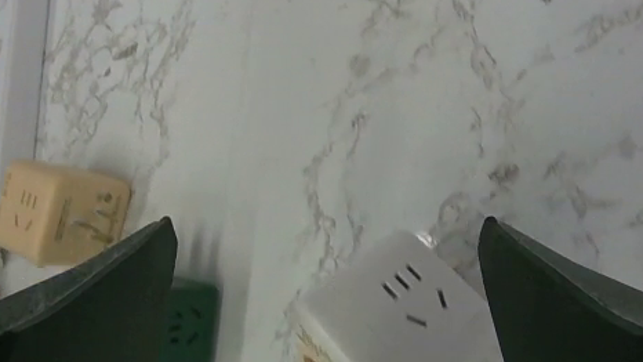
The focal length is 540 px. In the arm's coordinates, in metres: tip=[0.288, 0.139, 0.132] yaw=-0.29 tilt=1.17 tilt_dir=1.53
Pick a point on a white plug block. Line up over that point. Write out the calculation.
White plug block: pixel (388, 330)
Where the gripper would land: (433, 252)
Offset right in the picture ~ -0.005 m
Offset up in the picture ~ -0.029 m
Picture right, in the arm's axes = (cos(yaw), sin(yaw)) = (cos(-0.29), sin(-0.29)) = (0.958, -0.286)
Picture up, in the arm's axes = (-sin(yaw), cos(yaw)) = (0.286, 0.958)
Move = offset right * picture right + offset up * picture up = -0.005 * (0.958, -0.286) + (-0.029) * (0.286, 0.958) = (-0.013, -0.026) m
Goal = tip + move = (0.288, 0.139) + (-0.013, -0.026) = (0.275, 0.113) m
Distance to move = sqrt((-0.013)**2 + (-0.026)**2) = 0.029 m
Lined up before the move (within 0.02 m)? 0.029 >= 0.02, so no
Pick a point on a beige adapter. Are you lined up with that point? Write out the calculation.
Beige adapter: pixel (57, 213)
Where the gripper would land: (433, 252)
Offset right in the picture ~ -0.219 m
Offset up in the picture ~ 0.028 m
Picture right, in the arm's axes = (cos(yaw), sin(yaw)) = (cos(-0.29), sin(-0.29)) = (0.958, -0.286)
Picture up, in the arm's axes = (-sin(yaw), cos(yaw)) = (0.286, 0.958)
Move = offset right * picture right + offset up * picture up = -0.219 * (0.958, -0.286) + 0.028 * (0.286, 0.958) = (-0.202, 0.089) m
Goal = tip + move = (0.288, 0.139) + (-0.202, 0.089) = (0.086, 0.228) m
Distance to move = sqrt((-0.202)**2 + 0.089**2) = 0.221 m
Lined up (within 0.02 m)? 0.221 >= 0.02, so no
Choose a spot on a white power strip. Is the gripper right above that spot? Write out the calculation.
White power strip: pixel (2, 39)
Where the gripper would land: (433, 252)
Offset right in the picture ~ -0.341 m
Offset up in the picture ~ 0.176 m
Picture right, in the arm's axes = (cos(yaw), sin(yaw)) = (cos(-0.29), sin(-0.29)) = (0.958, -0.286)
Picture up, in the arm's axes = (-sin(yaw), cos(yaw)) = (0.286, 0.958)
Move = offset right * picture right + offset up * picture up = -0.341 * (0.958, -0.286) + 0.176 * (0.286, 0.958) = (-0.276, 0.266) m
Goal = tip + move = (0.288, 0.139) + (-0.276, 0.266) = (0.012, 0.405) m
Distance to move = sqrt((-0.276)**2 + 0.266**2) = 0.383 m
Lined up (within 0.02 m)? 0.383 >= 0.02, so no
